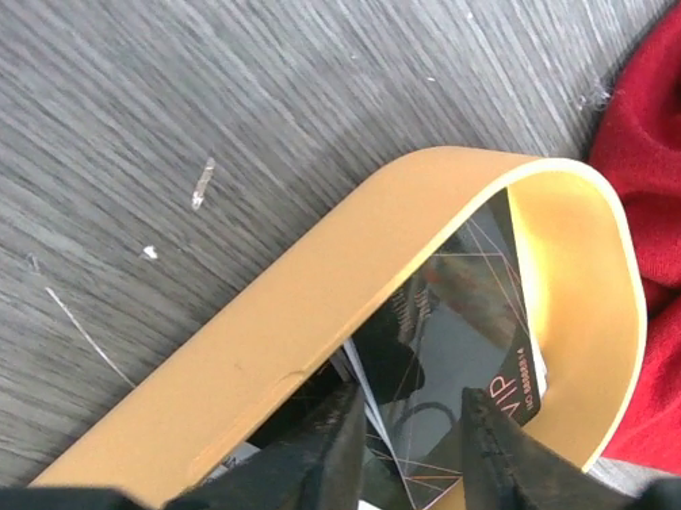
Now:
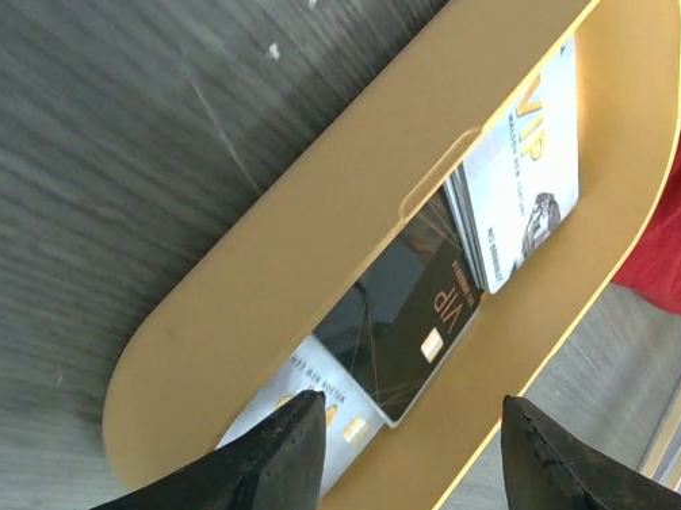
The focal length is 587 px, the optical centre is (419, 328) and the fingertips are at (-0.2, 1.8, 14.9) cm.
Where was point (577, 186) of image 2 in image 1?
[545, 372]
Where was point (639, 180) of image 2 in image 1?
[605, 369]
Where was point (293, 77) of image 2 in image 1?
[175, 276]
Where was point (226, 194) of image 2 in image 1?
[96, 395]
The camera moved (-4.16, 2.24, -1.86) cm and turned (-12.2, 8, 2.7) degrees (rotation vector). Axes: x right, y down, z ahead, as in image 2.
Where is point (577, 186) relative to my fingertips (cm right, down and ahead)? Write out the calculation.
Match in image 1: (545, 372)
Lens distortion: small
With the camera's turn undone = (545, 372) rotated by (12.2, -8, -2.7) degrees = (461, 243)
Parallax in x = 461 - 577 = -116 px
Pixels from centre = 461 - 419 = 42 px
Depth = (focal length * move right - pixels from centre * move ahead) / parallax = (587 * (-4.16) - 42 * (-1.86)) / (-116) = (-2441.92 - (-78.12)) / (-116) = -2363.8 / (-116) = 20.4 cm
Right of the camera = (x - centre x) * depth / focal length = (577 - 419) * 20.4 / 587 = 5.5 cm
Down from the camera = (y - centre y) * depth / focal length = (186 - 328) * 20.4 / 587 = -4.9 cm
From the fingertips = (right, down, depth) - fingertips = (5.5, -4.9, 20.4) - (-0.2, 1.8, 14.9) = (5.7, -6.7, 5.5) cm
Would the fingertips close on that exact spot? no
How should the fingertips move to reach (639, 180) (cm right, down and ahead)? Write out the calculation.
Match in image 1: (605, 369)
Lens distortion: small
With the camera's turn undone = (605, 369) rotated by (12.2, -8, -2.7) degrees = (518, 237)
Parallax in x = 518 - 639 = -121 px
Pixels from centre = 518 - 419 = 99 px
Depth = (focal length * move right - pixels from centre * move ahead) / parallax = (587 * (-4.16) - 99 * (-1.86)) / (-121) = (-2441.92 - (-184.14)) / (-121) = -2257.78 / (-121) = 18.7 cm
Right of the camera = (x - centre x) * depth / focal length = (639 - 419) * 18.7 / 587 = 7.0 cm
Down from the camera = (y - centre y) * depth / focal length = (180 - 328) * 18.7 / 587 = -4.7 cm
From the fingertips = (right, down, depth) - fingertips = (7.0, -4.7, 18.7) - (-0.2, 1.8, 14.9) = (7.2, -6.5, 3.8) cm
Would the fingertips close on that exact spot? no
